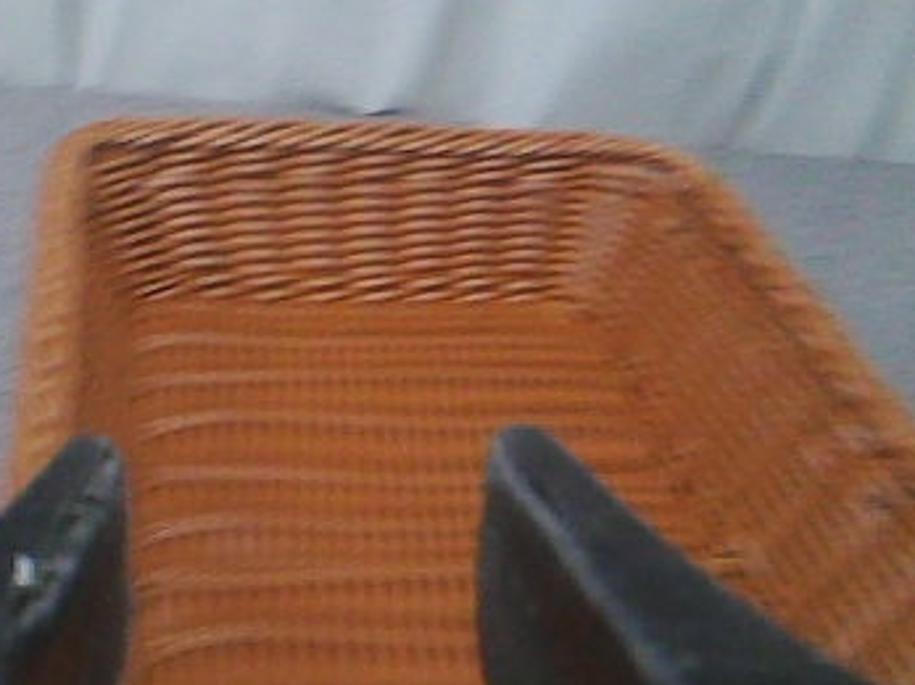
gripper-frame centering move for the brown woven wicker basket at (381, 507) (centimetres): right: 3, down: 14
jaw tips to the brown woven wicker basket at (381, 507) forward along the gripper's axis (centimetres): 23
